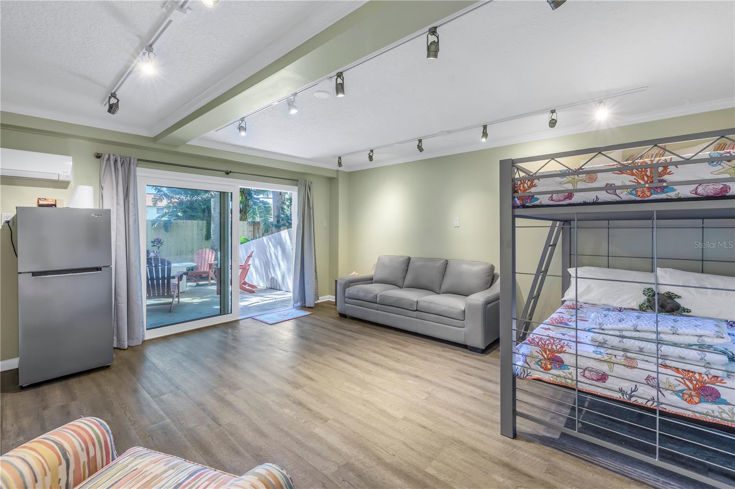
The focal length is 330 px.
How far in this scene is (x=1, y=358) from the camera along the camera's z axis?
10.8ft

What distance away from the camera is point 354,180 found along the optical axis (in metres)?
6.26

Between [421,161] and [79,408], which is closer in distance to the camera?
[79,408]

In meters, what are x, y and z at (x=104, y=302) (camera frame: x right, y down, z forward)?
(-2.71, 0.60, 3.37)

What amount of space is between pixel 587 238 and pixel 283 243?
5665 millimetres

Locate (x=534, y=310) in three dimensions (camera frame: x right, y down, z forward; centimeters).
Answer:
(195, 78, 382)

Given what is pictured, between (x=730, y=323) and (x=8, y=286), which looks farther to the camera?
(x=8, y=286)

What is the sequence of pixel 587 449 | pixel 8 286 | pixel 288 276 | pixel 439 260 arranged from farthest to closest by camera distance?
pixel 288 276, pixel 439 260, pixel 8 286, pixel 587 449

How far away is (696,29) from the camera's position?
1944mm

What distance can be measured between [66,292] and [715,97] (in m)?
6.21

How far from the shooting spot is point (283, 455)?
80.0 inches

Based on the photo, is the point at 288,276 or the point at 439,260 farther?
the point at 288,276

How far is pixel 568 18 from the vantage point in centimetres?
185

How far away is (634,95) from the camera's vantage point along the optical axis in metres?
2.86

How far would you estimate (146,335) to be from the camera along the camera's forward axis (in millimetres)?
4203

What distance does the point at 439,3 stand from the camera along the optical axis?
155 centimetres

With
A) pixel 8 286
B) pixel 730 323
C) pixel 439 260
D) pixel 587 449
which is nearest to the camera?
pixel 587 449

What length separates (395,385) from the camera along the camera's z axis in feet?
9.69

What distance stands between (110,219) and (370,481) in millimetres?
3516

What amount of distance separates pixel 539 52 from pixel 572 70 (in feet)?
1.47

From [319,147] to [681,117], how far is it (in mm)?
4068

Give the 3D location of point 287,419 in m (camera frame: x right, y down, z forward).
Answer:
(-0.59, 1.30, 2.42)

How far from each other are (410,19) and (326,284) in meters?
5.18
